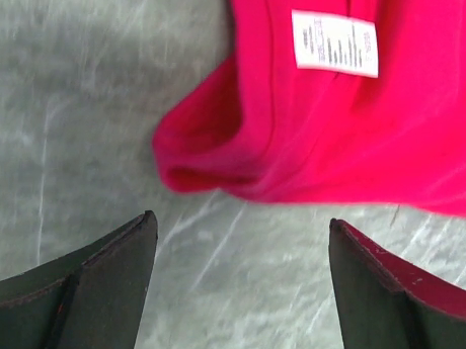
To sit at the horizontal centre of the frame, the cloth at (465, 127) should move left.
The tag is out of line with the gripper, and to fix that it must be moved in the image to the left.
The tag is the target; the vertical direction the cloth at (465, 127) needs to travel in the image is up.
the tag is the destination; in depth from the camera, the cloth at (465, 127) goes closer
